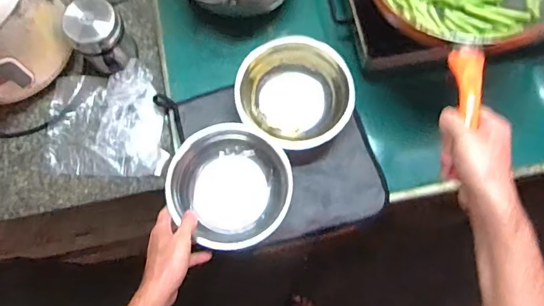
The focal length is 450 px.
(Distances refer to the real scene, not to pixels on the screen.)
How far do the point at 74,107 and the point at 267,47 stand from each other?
1.170 ft

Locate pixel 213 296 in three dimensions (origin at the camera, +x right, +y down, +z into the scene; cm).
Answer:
(-19.2, 47.1, 149.8)

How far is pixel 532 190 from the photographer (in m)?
2.00

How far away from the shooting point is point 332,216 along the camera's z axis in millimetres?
720

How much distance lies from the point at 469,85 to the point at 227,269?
44.72 inches

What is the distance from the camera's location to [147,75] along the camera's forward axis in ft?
2.62

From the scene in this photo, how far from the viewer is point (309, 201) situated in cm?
72.8

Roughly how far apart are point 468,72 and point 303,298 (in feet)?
3.68

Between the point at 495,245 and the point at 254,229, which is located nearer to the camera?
the point at 495,245

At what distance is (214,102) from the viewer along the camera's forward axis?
2.531ft

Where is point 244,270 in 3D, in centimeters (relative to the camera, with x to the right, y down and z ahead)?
(-9.1, 39.0, 151.2)

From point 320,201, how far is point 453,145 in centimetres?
27.3

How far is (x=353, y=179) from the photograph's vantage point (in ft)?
2.42

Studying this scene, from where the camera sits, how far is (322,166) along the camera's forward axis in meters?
0.75

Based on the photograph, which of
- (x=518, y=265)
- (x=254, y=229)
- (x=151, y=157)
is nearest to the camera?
(x=518, y=265)

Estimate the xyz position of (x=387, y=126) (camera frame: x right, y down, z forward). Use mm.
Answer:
(226, -51, 887)

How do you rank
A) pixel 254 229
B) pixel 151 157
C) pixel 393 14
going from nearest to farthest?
1. pixel 393 14
2. pixel 254 229
3. pixel 151 157

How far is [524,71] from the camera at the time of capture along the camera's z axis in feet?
3.52

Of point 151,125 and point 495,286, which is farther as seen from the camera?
point 151,125

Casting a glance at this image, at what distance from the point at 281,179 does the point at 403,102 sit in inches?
12.52

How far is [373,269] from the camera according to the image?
148.0 cm

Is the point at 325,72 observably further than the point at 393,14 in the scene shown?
Yes

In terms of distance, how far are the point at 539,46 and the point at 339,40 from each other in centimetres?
50.4
